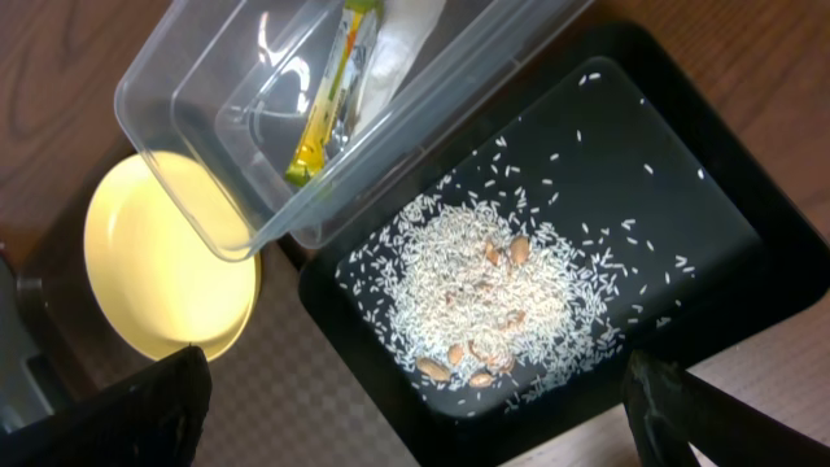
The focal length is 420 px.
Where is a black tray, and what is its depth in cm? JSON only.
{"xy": [754, 245], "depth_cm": 24.8}
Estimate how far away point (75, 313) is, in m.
0.42
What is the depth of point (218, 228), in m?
0.25
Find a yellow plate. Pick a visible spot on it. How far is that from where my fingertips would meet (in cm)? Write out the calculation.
Where the fingertips would meet: at (410, 386), depth ~ 9.5 cm
Yellow plate: at (174, 296), depth ~ 38.1 cm
Forward = object depth - fingertip depth = 38.1 - 9.5 = 28.6 cm
Right of the fingertips ~ -21.6 cm
Down from the fingertips ~ 2.4 cm
Distance = sqrt(forward**2 + right**2 + down**2) = sqrt(28.6**2 + (-21.6)**2 + 2.4**2) = 35.9 cm
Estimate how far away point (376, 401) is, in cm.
31.5
